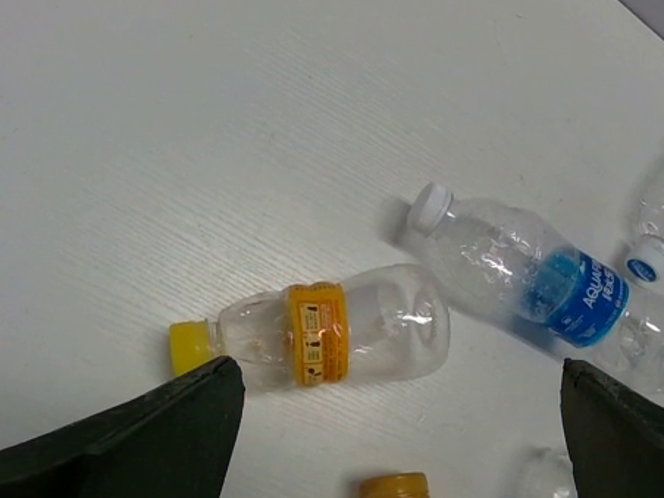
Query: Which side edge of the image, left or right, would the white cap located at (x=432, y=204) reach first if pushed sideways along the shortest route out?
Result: right
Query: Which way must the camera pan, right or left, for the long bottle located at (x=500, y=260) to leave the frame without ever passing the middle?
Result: left
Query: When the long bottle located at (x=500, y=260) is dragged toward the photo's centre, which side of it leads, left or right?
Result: left
